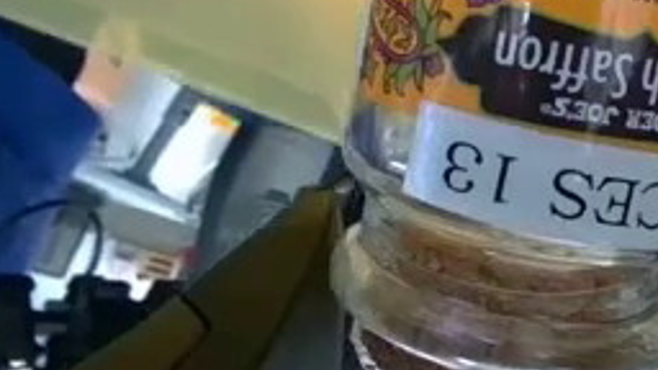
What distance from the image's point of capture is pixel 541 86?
7.4cm

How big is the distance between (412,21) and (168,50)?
0.474 ft

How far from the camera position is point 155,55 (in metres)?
0.214

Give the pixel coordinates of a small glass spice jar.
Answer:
(553, 73)

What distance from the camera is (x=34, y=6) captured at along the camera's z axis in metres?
0.207

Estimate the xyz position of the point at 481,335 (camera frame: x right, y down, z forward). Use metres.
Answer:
(0.015, 0.014, 0.080)

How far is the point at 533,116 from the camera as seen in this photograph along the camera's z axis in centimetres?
7.4

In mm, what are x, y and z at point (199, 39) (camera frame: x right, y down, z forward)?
(-32, -37, 217)

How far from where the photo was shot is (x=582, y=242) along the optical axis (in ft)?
0.252

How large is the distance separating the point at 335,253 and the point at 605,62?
0.114 ft

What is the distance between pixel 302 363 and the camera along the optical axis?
0.220ft

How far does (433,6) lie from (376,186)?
1.9cm

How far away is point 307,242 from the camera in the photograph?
0.090 meters

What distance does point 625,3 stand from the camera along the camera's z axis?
71 mm
